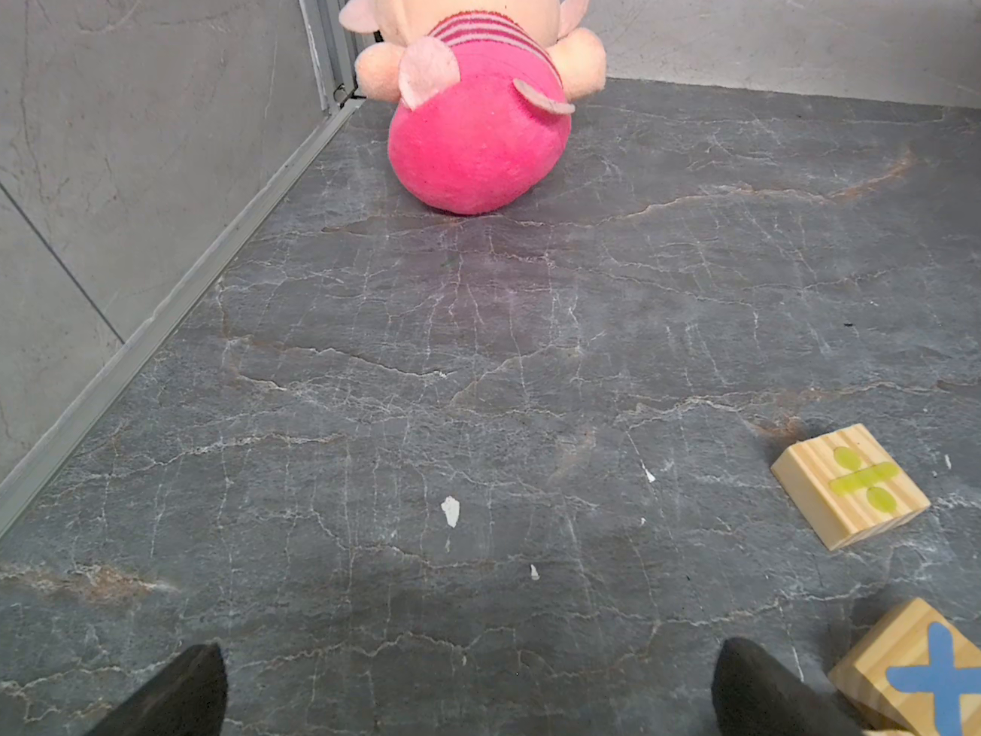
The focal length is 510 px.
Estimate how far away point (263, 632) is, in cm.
15.5
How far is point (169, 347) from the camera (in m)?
0.23
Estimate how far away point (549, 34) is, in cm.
26.8
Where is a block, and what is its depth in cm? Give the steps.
Location: (843, 481)
Edge pixels: (804, 516), (889, 455)
Apparent size = sqrt((889 - 804)^2 + (516 - 455)^2) = 105 px
Real size: about 3.3 cm
Depth = focal length * real size / apparent size = 510 * 3.3 / 105 = 16.0 cm
